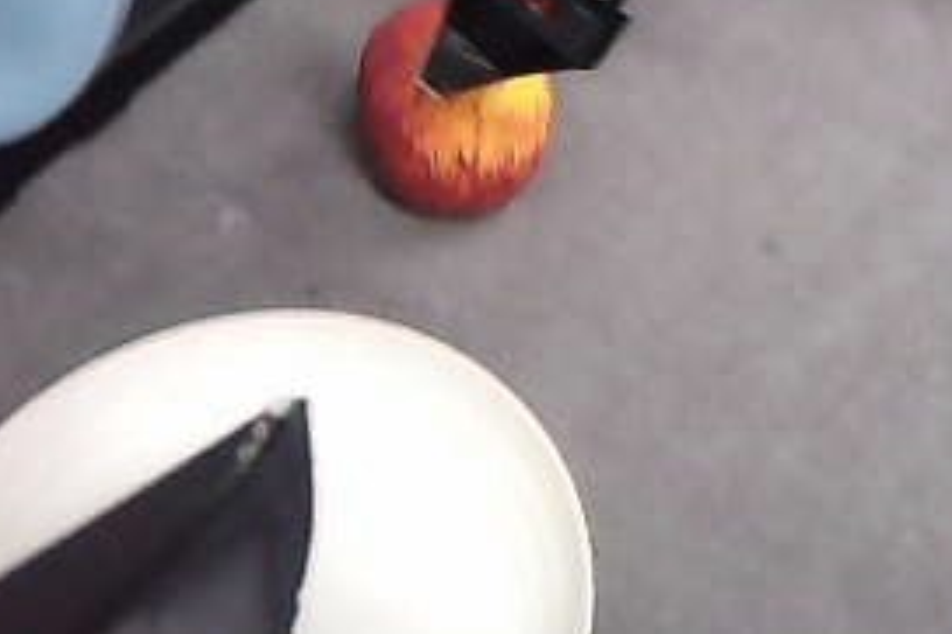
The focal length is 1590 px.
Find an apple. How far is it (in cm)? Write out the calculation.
Pixel: (449, 155)
Edges: (362, 57), (529, 179)
Size in pixels = √((529 - 362)² + (179 - 57)²) = 207 px
True size ≈ 7.3 cm
Depth = focal length × true size / size in pixels = 1590 × 7.3 / 207 = 56.1 cm
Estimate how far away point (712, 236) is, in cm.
59.2
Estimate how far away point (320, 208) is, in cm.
59.3
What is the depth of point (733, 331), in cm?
56.5
